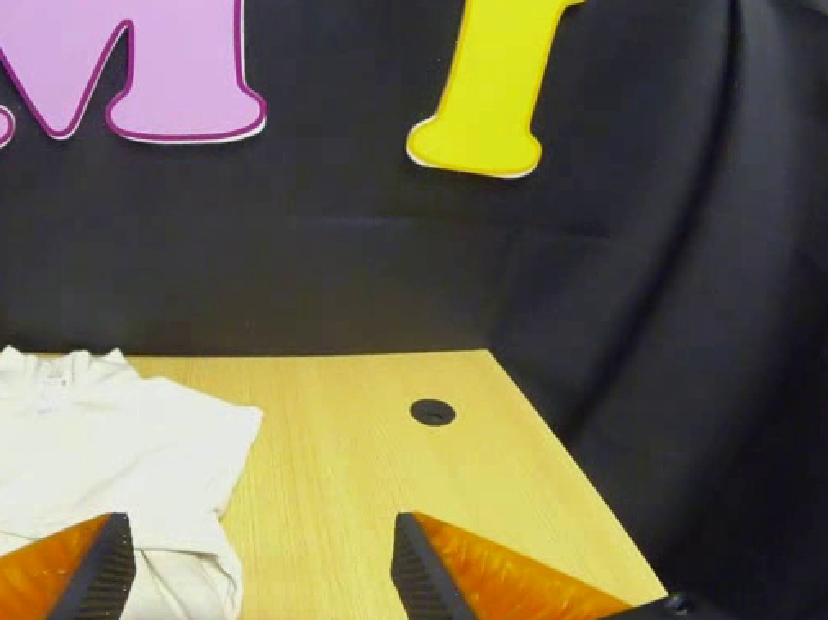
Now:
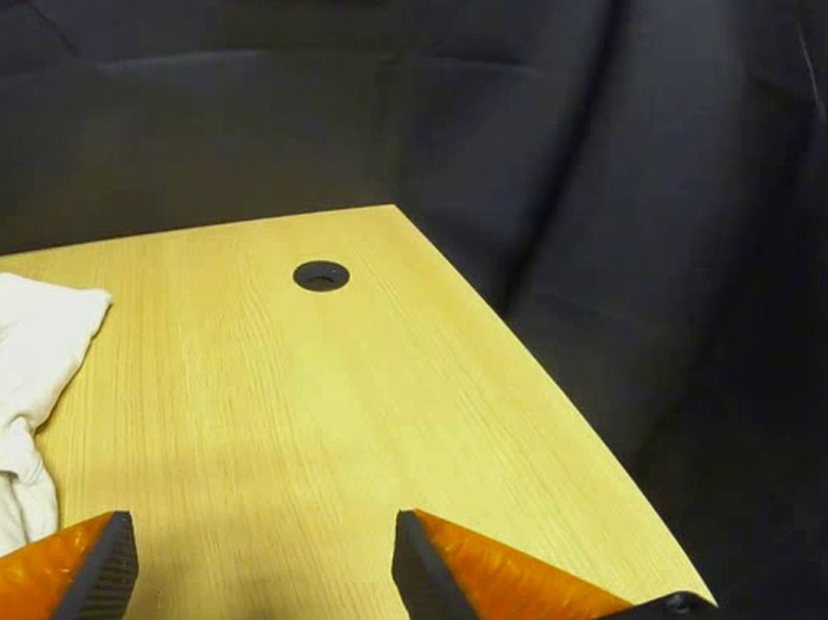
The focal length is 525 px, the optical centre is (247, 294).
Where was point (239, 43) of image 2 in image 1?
[402, 211]
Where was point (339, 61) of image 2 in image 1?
[474, 232]
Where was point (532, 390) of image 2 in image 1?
[588, 517]
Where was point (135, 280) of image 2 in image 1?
[276, 400]
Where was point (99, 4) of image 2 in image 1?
[293, 158]
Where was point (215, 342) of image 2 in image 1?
[352, 464]
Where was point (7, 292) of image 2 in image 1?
[163, 394]
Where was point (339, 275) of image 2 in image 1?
[447, 414]
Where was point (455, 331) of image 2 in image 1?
[536, 468]
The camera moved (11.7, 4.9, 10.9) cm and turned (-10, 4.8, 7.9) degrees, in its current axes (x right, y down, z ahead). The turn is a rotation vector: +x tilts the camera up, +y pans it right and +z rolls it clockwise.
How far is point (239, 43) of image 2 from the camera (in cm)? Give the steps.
Match in image 1: (402, 211)
Lens distortion: too large to triangulate
Estimated depth ≈ 46.9 cm
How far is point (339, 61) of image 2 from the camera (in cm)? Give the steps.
Match in image 1: (474, 232)
Lens distortion: too large to triangulate
Estimated depth ≈ 50.6 cm
